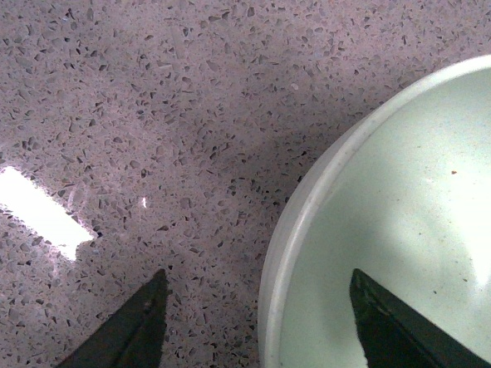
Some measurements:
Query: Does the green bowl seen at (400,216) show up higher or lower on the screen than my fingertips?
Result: Higher
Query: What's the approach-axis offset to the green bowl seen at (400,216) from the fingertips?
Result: ~35 millimetres
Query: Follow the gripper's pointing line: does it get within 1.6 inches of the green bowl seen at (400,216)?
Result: No
